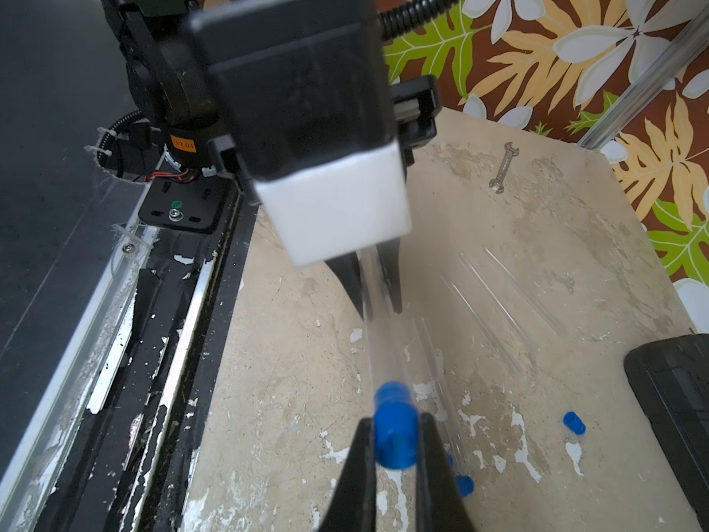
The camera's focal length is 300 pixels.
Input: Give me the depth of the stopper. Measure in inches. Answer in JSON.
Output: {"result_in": 3.3}
